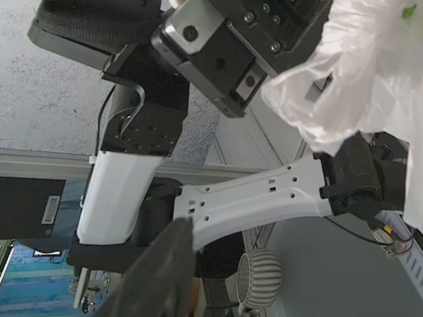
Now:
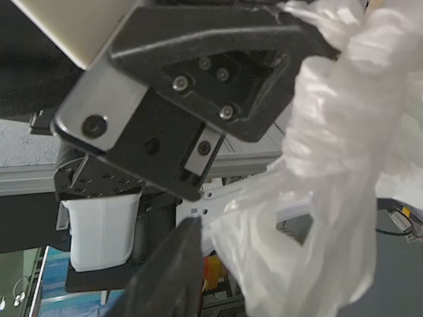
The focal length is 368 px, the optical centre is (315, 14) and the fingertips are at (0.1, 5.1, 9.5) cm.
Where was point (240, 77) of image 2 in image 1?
[287, 25]
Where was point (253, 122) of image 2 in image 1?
[294, 54]
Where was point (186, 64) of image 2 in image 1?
[258, 0]
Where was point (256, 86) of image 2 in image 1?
[298, 32]
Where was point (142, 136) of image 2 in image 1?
[215, 53]
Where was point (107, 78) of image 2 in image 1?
[201, 5]
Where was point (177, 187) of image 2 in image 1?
[229, 101]
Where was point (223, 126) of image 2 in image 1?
[270, 60]
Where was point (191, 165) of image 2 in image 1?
[240, 90]
